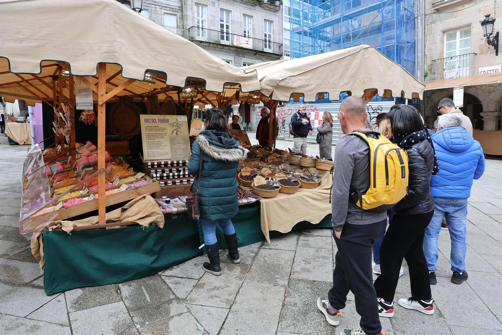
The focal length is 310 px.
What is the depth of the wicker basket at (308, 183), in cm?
463.7
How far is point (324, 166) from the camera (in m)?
5.297
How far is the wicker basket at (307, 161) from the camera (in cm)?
555.9
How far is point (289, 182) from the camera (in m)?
4.527
